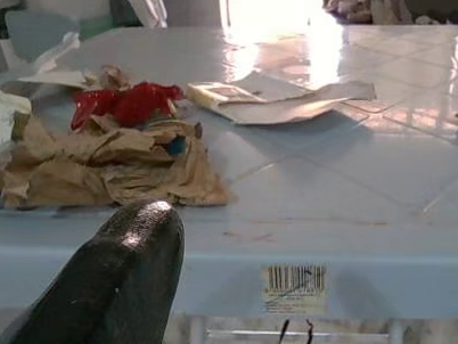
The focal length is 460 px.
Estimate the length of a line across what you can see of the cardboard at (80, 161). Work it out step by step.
Physical span ≈ 11.9 cm
Edge pixels: (9, 162), (207, 160)
Span in the image = √((207 − 9)² + (162 − 160)²) = 198 px
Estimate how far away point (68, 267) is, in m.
0.073
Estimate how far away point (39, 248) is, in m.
0.233
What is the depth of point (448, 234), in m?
0.254
